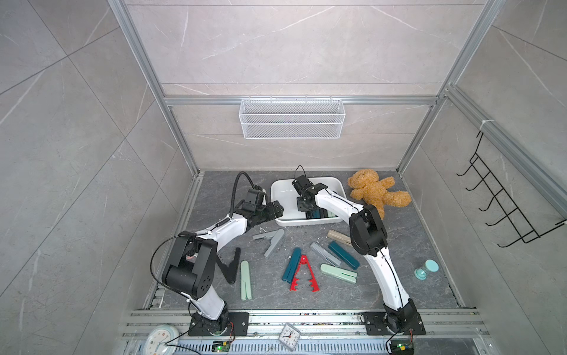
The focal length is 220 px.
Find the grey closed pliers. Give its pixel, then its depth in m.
(330, 256), 0.874 m
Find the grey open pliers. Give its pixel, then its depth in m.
(275, 236), 0.948 m
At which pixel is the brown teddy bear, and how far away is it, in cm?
(366, 183), 107.7 cm
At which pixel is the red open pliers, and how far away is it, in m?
(304, 260), 0.875 m
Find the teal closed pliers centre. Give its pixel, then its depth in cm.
(289, 274), 84.2 cm
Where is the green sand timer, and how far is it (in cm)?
(430, 265), 79.3 cm
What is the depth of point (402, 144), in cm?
114.8
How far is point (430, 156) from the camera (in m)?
1.049
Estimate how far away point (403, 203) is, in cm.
93.8
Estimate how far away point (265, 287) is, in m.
0.836
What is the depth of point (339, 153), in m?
1.181
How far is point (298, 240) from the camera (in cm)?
95.9
